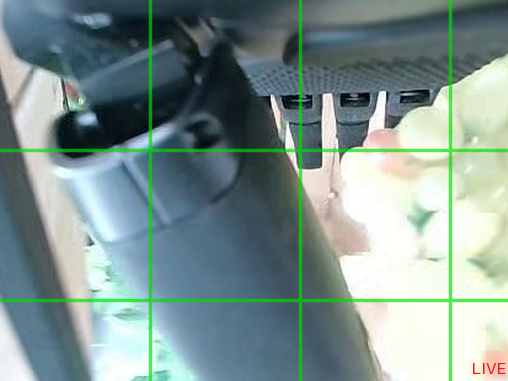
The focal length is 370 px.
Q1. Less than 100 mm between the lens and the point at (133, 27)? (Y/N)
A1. Y

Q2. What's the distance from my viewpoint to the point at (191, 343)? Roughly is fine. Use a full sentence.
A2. The point at (191, 343) is at a depth of 68 mm.

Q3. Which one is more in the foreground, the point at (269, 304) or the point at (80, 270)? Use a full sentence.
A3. Between the point at (269, 304) and the point at (80, 270), the one more in the foreground is the point at (269, 304).

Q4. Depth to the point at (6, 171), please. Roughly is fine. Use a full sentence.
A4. The distance between the lens and the point at (6, 171) is 142 mm.

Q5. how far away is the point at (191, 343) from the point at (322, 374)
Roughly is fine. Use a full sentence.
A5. The distance from the point at (322, 374) to the point at (191, 343) is 28 mm.

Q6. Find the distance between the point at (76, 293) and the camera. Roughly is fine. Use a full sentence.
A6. In this image, the depth of the point at (76, 293) is roughly 193 mm.

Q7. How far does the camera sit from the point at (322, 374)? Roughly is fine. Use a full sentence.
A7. The point at (322, 374) appears at a camera distance of 74 mm.

